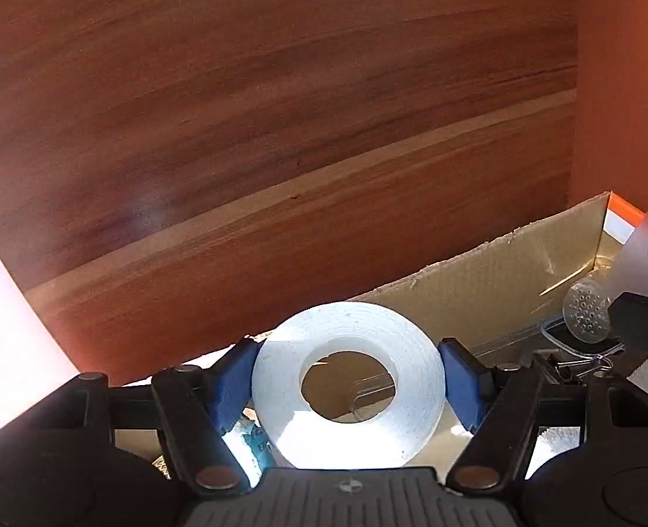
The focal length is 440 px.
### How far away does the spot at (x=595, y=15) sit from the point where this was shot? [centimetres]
19.4

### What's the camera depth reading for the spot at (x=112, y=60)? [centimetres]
16.3

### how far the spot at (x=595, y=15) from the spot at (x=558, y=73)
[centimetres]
5.6

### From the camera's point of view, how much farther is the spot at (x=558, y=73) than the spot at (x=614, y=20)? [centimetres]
6.3

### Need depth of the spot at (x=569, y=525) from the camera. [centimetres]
4.4

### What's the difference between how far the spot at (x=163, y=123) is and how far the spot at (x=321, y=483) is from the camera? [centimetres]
12.7

